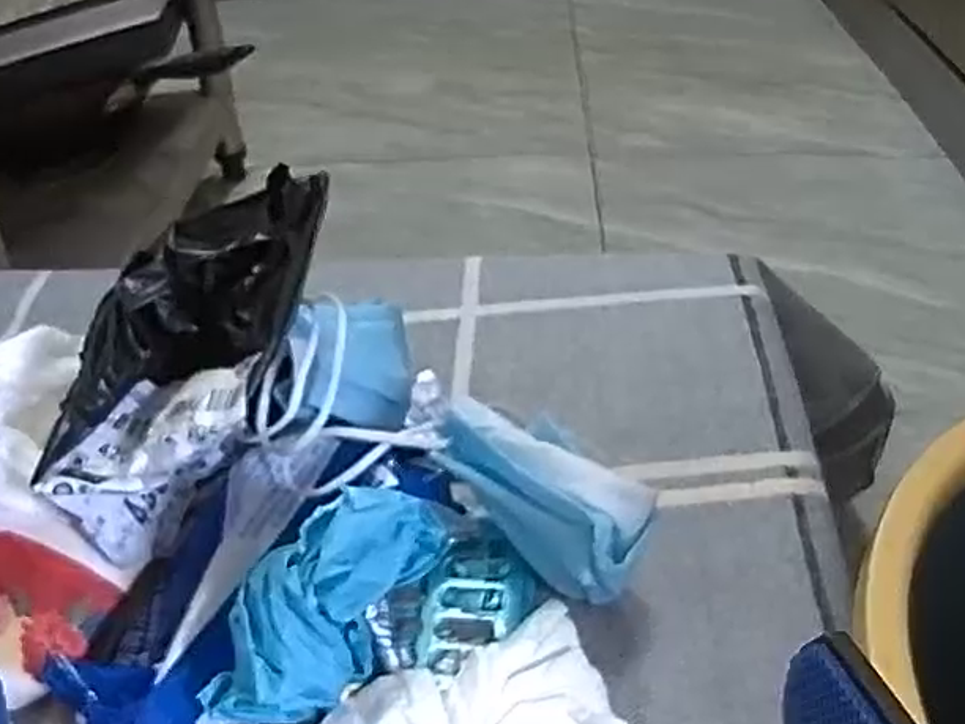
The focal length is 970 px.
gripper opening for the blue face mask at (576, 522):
4 centimetres
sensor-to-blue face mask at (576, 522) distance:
30 centimetres
